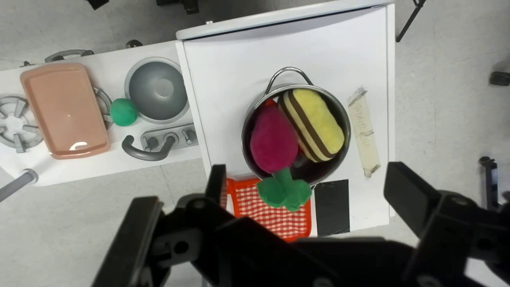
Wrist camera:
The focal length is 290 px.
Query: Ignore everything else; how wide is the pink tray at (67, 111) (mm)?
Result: Roughly 151 mm.
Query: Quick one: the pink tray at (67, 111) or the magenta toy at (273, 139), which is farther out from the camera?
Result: The pink tray.
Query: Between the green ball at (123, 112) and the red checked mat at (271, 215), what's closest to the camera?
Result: The red checked mat.
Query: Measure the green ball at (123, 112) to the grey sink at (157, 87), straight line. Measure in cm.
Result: Roughly 11.6 cm.
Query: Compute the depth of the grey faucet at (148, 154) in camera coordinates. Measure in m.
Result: Roughly 0.605 m.
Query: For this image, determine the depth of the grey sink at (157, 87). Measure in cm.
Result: Roughly 75.7 cm.
